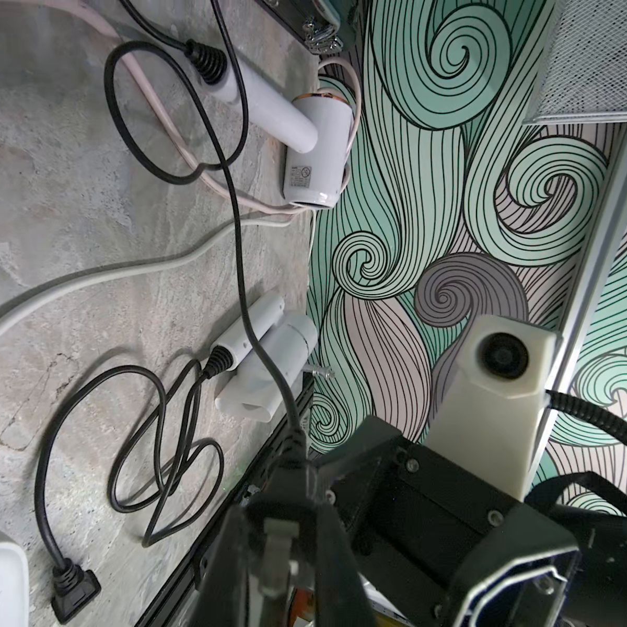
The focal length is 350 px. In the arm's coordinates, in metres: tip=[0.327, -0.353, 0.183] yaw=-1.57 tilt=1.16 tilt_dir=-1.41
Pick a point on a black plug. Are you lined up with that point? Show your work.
Black plug: at (77, 586)
Where the gripper would land, going straight down: (281, 518)
Offset right in the image ≈ 0.029 m (measured parallel to the ground, though from here the point appears left of the landing spot)
Offset up in the image ≈ -0.147 m
Image right, in the arm's axes = (cos(yaw), sin(yaw)) = (cos(-1.57), sin(-1.57)) = (0.001, -1.000)
Image up, in the arm's axes = (-sin(yaw), cos(yaw)) = (1.000, 0.001)
Move = offset right · image right + offset up · image up = 0.029 · (0.001, -1.000) + (-0.147) · (1.000, 0.001) = (-0.147, -0.029) m
Target = tip + move = (0.327, -0.353) + (-0.147, -0.029) = (0.180, -0.382) m
Distance to move = √((-0.147)² + (-0.029)²) = 0.150 m
Lined up (within 0.02 m)? 0.150 ≥ 0.02, so no
